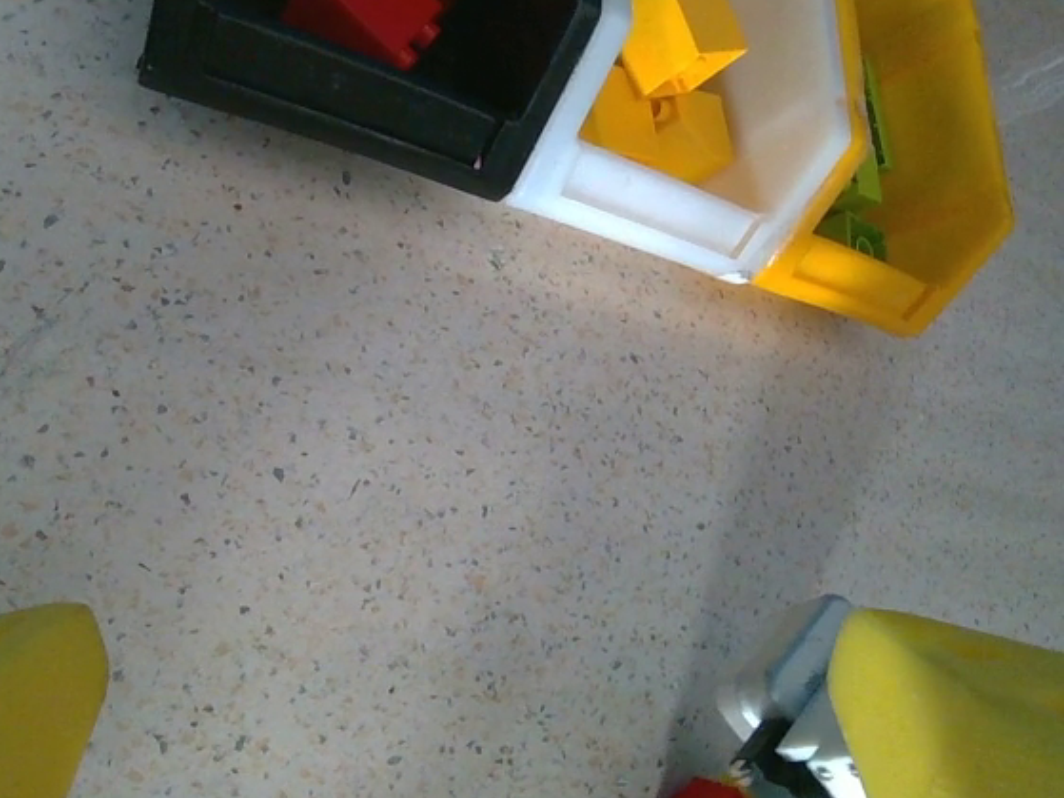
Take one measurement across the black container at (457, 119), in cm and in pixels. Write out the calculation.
True size ≈ 12.7 cm
Opposite edges: (141, 59), (577, 59)
Size in the image = 577 - 141 = 436 px
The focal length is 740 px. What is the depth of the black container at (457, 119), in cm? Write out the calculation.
Distance = focal length × true size / size in the image = 740 × 12.7 / 436 = 21.6 cm
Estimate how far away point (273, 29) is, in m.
0.206
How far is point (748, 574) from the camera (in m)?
0.313
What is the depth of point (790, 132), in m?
0.293
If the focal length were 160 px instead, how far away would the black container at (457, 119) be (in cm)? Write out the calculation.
Distance = focal length × true size / size in the image = 160 × 12.7 / 436 = 4.7 cm
